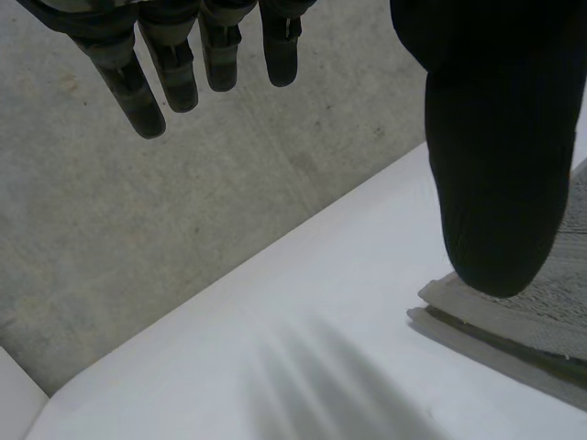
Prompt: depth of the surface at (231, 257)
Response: The surface at (231, 257) sits about 679 millimetres away.

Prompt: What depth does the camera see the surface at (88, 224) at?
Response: About 602 millimetres.

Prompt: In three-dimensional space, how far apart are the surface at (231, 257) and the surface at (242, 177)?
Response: That's roughly 151 millimetres.

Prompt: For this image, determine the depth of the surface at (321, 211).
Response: Maybe 725 millimetres.

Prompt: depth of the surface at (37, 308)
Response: Depth: 590 millimetres.

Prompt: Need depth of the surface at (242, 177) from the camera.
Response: Around 673 millimetres.

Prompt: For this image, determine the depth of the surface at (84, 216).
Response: Close to 599 millimetres.

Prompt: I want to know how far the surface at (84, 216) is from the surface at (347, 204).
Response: About 456 millimetres.

